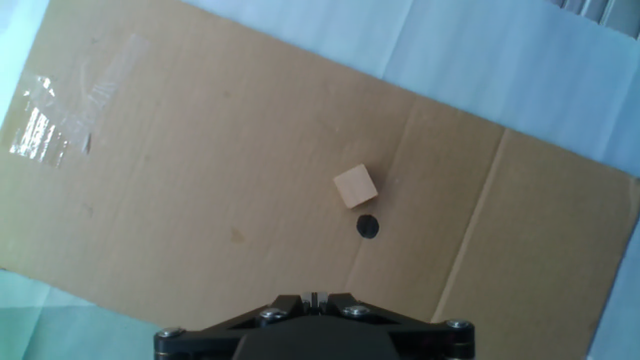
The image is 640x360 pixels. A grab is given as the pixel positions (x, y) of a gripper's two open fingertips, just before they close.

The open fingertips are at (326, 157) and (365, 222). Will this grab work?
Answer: Yes

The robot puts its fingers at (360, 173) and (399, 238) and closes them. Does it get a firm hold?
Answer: No

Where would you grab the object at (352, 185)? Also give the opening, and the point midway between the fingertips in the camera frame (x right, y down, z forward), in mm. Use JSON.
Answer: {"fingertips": [[328, 198], [379, 173]], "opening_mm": 51, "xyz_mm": [28, 9, 404]}

